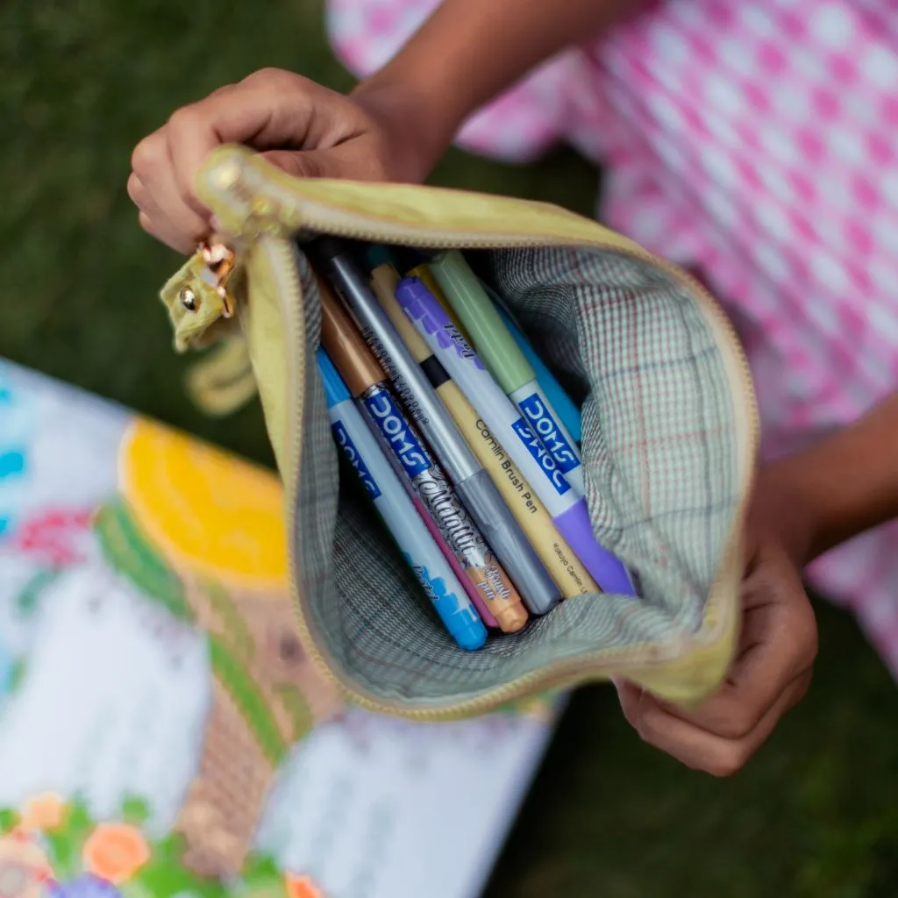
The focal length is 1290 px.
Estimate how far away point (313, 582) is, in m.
0.390
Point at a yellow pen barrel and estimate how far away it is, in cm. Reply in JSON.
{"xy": [492, 453], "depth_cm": 42.9}
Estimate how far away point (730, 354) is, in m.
0.399
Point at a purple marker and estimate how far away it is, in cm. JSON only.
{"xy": [512, 434], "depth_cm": 42.5}
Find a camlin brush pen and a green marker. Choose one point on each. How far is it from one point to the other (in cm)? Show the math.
Camlin brush pen: at (438, 425), depth ≈ 42.1 cm
Green marker: at (506, 361), depth ≈ 43.3 cm
Gap in the image plane ≈ 3.1 cm
Depth gap = 43.3 - 42.1 = 1.2 cm
Straight-line distance = √(gap in the image plane² + depth gap²) = √(3.1² + 1.2²) = 3.3 cm
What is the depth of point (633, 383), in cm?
41.5
